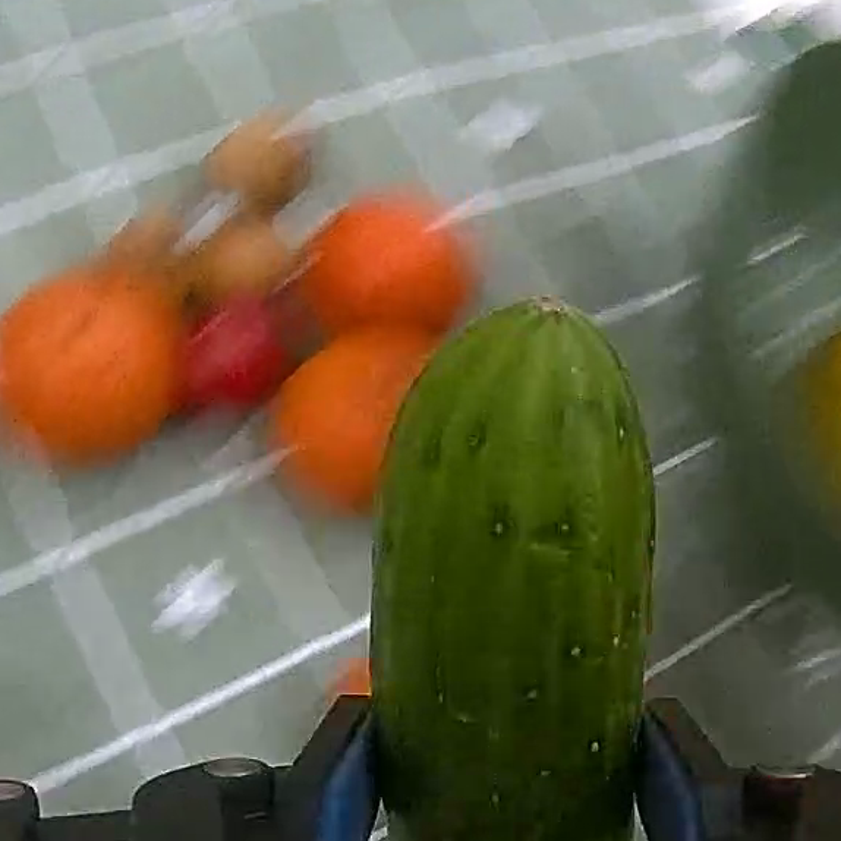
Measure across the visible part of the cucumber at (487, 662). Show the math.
Actual size ~ 3.0 cm
Edges: (370, 657), (643, 669)
Size in the image = sqrt((643 - 370)**2 + (669 - 657)**2) = 273 px
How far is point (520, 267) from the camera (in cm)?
31.4
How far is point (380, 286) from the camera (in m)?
0.260
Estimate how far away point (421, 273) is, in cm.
26.1
